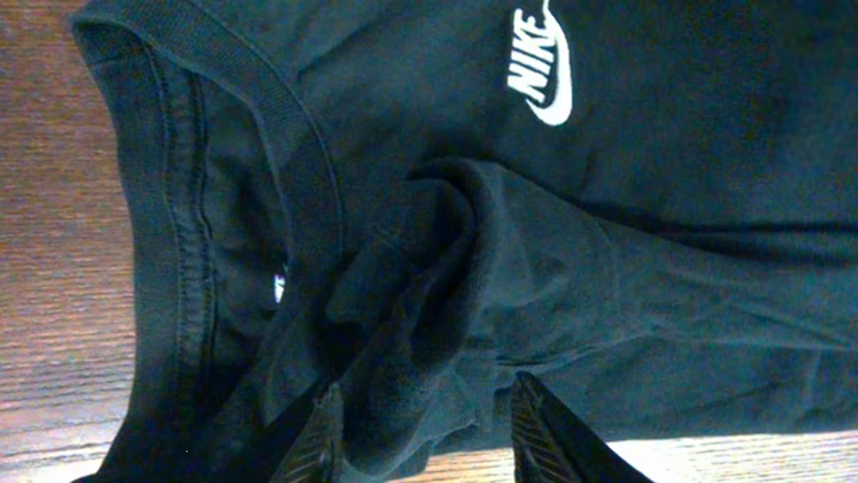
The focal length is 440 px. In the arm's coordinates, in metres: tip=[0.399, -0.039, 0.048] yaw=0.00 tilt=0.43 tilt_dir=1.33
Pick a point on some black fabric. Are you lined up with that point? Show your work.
Black fabric: at (609, 252)
Spot straight below the gripper: (416, 358)
Offset right in the picture ≈ 0.071 m
Offset up in the picture ≈ 0.028 m
Picture right, in the arm's axes = (cos(yaw), sin(yaw)) = (cos(0.00), sin(0.00)) = (1.000, 0.000)
Picture up, in the arm's axes = (-sin(yaw), cos(yaw)) = (0.000, 1.000)
Move = offset right × picture right + offset up × picture up = 0.071 × (1.000, 0.000) + 0.028 × (0.000, 1.000) = (0.071, 0.028) m
Goal = tip + move = (0.399, -0.039) + (0.071, 0.028) = (0.470, -0.011) m
Distance to move = √(0.071² + 0.028²) = 0.076 m
Lined up (within 0.02 m)? 0.076 ≥ 0.02, so no
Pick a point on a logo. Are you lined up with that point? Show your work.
Logo: at (540, 46)
Spot straight below the gripper: (416, 358)
Offset right in the picture ≈ 0.043 m
Offset up in the picture ≈ 0.099 m
Picture right, in the arm's axes = (cos(yaw), sin(yaw)) = (cos(0.00), sin(0.00)) = (1.000, 0.000)
Picture up, in the arm's axes = (-sin(yaw), cos(yaw)) = (0.000, 1.000)
Move = offset right × picture right + offset up × picture up = 0.043 × (1.000, 0.000) + 0.099 × (0.000, 1.000) = (0.043, 0.099) m
Goal = tip + move = (0.399, -0.039) + (0.043, 0.099) = (0.442, 0.060) m
Distance to move = √(0.043² + 0.099²) = 0.108 m
Lined up (within 0.02 m)? 0.108 ≥ 0.02, so no
